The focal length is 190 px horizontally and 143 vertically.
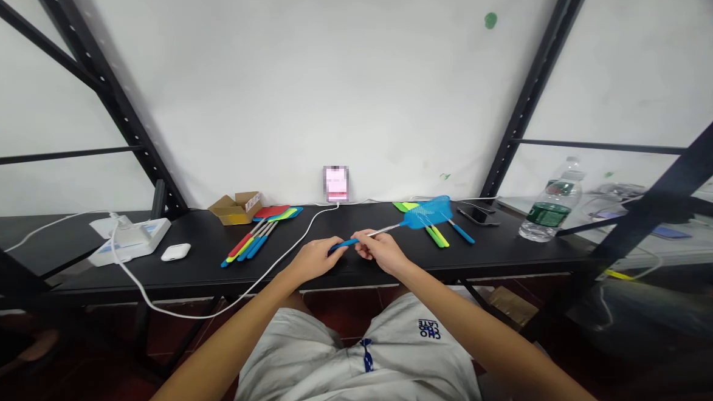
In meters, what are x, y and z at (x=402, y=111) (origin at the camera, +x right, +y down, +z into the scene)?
(0.144, -0.377, 0.611)

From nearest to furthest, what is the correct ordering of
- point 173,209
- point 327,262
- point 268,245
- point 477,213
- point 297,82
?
1. point 327,262
2. point 268,245
3. point 297,82
4. point 173,209
5. point 477,213

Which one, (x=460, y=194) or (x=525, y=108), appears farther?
(x=460, y=194)

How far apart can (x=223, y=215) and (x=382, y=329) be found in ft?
1.85

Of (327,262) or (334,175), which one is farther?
(334,175)

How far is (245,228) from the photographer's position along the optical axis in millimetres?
589

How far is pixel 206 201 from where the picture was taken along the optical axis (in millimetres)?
718

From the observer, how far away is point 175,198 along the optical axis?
2.200ft

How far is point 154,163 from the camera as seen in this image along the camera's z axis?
586 mm

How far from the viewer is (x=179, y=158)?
0.63 meters

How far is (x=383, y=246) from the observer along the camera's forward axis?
0.37m

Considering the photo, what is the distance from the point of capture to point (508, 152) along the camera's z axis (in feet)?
2.25

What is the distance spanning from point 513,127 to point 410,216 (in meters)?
0.59

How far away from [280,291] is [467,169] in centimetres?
76.4

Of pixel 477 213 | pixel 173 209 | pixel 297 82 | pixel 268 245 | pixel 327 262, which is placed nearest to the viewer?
pixel 327 262

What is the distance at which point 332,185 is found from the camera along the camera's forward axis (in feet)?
2.27

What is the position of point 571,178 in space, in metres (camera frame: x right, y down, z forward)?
(0.461, -0.063, 0.429)

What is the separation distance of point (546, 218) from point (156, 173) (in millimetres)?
1112

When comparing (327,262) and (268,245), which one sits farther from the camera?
(268,245)

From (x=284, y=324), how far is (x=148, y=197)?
31.56 inches

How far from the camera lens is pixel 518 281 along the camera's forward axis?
3.980ft

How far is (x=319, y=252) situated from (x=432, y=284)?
0.21m

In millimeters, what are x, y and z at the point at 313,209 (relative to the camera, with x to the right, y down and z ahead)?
(-165, 42, 732)
